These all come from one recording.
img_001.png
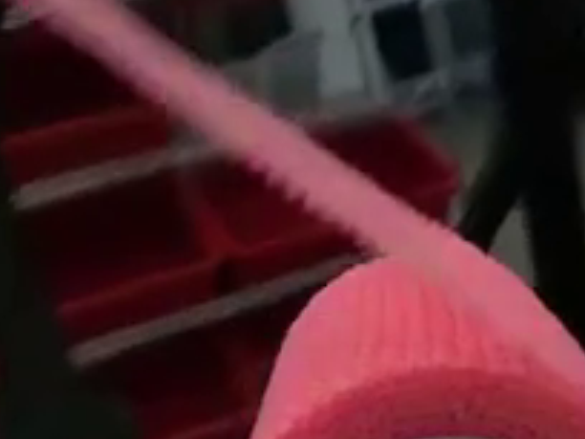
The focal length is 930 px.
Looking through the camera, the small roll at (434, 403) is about 8.9 cm away.
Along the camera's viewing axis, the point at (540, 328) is 10.4 cm out.
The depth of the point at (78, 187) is 181.5 cm.
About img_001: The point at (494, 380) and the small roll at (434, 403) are 0.6 cm apart.
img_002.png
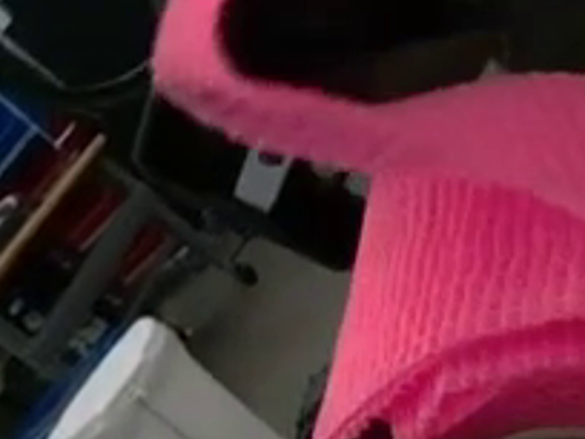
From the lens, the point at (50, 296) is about 386.1 cm away.
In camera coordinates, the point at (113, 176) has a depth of 438.7 cm.
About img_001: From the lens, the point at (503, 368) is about 8.9 cm away.
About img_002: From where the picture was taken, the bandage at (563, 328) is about 9.4 cm away.
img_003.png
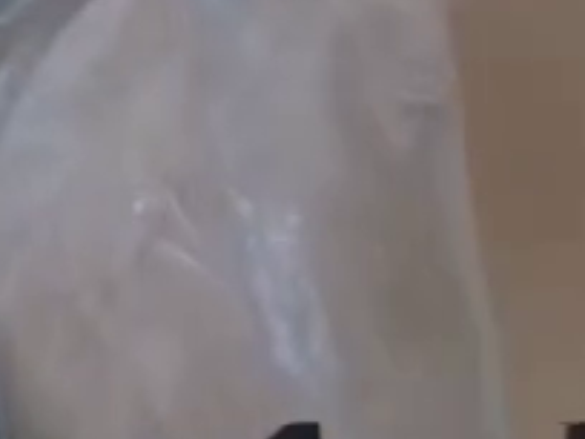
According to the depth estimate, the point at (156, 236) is 23.0 cm from the camera.
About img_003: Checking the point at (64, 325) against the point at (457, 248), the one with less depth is the point at (457, 248).
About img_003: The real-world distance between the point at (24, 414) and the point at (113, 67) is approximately 9.7 cm.
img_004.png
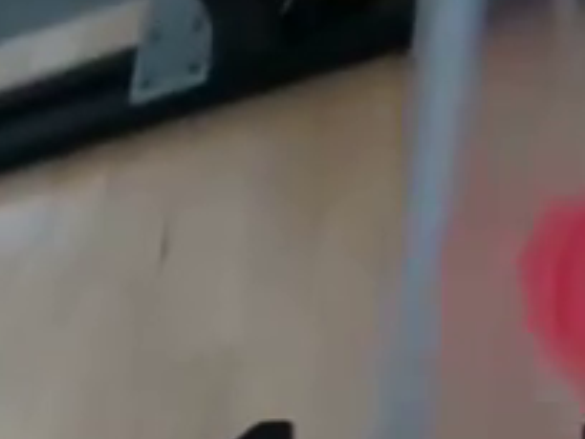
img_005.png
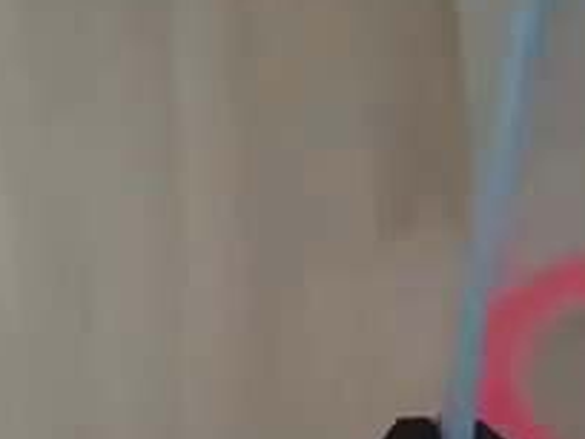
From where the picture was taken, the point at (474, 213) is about 38.8 cm away.
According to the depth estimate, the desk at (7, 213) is 45.8 cm from the camera.
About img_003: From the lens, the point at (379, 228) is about 19.6 cm away.
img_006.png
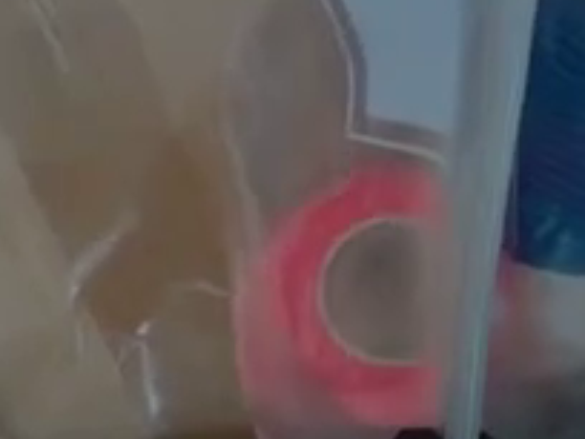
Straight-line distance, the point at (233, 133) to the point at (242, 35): 2.6 cm.
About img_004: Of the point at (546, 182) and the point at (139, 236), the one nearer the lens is the point at (546, 182).
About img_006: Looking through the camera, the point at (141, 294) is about 27.3 cm away.
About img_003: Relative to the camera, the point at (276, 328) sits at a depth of 21.1 cm.
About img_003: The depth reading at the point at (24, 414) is 25.6 cm.
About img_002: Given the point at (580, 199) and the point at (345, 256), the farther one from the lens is the point at (345, 256).
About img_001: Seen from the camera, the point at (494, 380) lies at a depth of 8.8 cm.
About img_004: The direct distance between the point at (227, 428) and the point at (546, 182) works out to 18.1 cm.
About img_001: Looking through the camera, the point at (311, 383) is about 9.9 cm away.
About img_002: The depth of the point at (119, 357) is 258.7 cm.
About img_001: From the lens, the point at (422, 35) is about 250.0 cm away.
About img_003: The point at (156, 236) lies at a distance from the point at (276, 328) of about 4.0 cm.
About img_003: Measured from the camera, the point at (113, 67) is 23.5 cm away.
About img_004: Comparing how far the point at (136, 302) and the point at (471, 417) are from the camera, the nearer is the point at (471, 417).
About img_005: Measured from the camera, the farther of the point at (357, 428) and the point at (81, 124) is the point at (81, 124).
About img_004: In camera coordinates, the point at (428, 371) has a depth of 36.5 cm.
